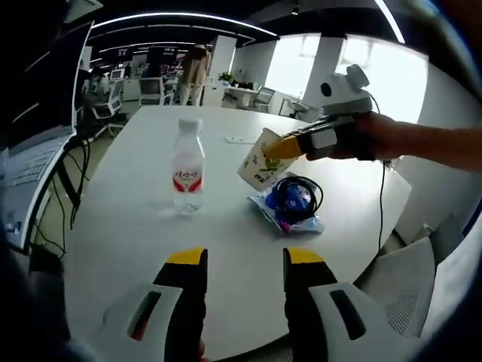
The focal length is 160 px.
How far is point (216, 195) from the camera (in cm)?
34.2
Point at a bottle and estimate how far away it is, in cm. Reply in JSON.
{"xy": [188, 156], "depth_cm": 21.0}
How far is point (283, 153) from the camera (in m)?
0.197
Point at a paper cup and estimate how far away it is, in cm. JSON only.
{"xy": [258, 170], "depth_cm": 22.1}
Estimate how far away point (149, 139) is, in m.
0.478
